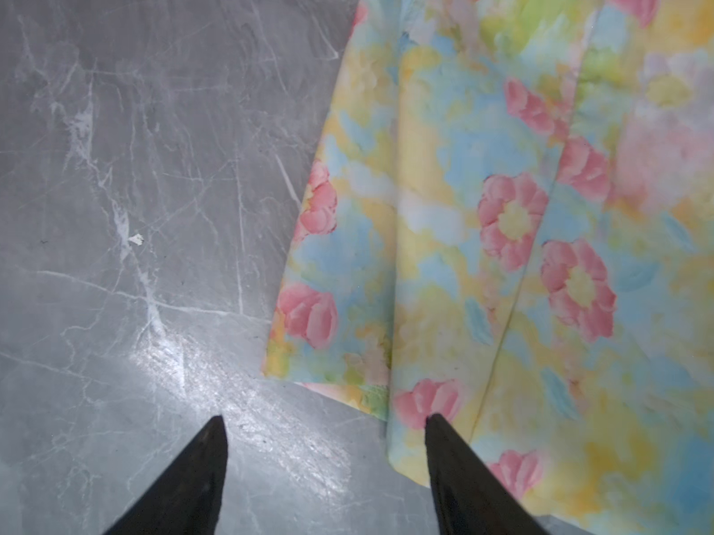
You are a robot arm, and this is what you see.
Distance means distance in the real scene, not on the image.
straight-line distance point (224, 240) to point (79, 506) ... 15.9 cm.
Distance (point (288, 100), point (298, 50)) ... 2.9 cm.
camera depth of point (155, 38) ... 16.0 cm.
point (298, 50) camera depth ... 17.1 cm.
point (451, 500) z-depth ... 8.3 cm.
